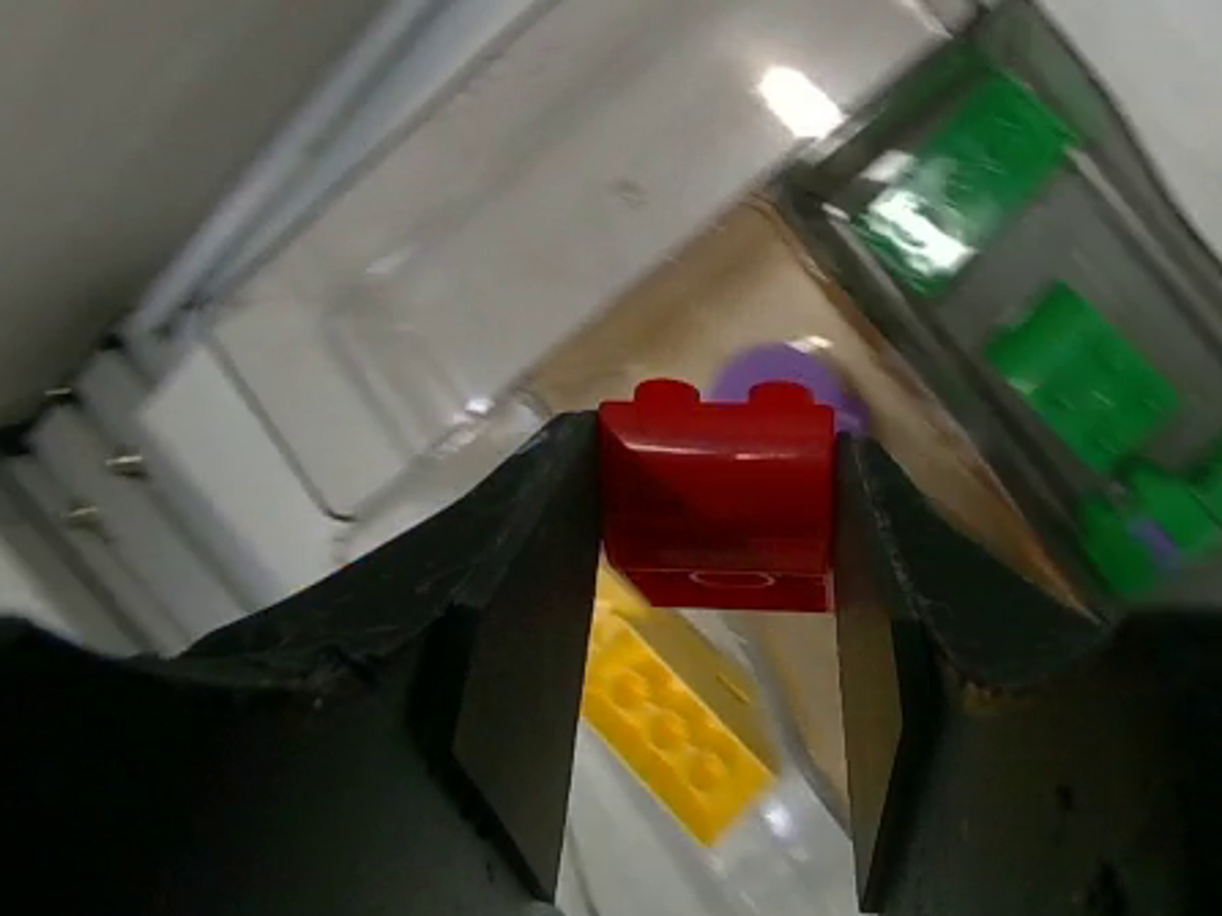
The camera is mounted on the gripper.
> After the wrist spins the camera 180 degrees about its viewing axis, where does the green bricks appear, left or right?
left
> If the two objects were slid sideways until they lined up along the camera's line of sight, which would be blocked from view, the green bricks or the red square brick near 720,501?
the green bricks
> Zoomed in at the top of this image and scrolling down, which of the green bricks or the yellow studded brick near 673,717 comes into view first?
the green bricks
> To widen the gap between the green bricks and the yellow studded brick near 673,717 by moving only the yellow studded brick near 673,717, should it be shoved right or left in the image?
left
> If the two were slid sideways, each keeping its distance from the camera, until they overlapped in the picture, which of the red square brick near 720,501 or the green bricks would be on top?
the red square brick
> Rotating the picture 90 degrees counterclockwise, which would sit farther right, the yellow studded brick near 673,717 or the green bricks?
the yellow studded brick
